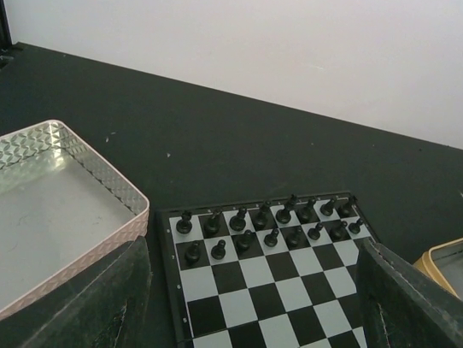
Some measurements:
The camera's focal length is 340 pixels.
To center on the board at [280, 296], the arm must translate right.
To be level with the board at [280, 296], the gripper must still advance 17 cm.
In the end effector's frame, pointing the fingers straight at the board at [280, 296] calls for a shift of 3 cm to the right and 22 cm down.
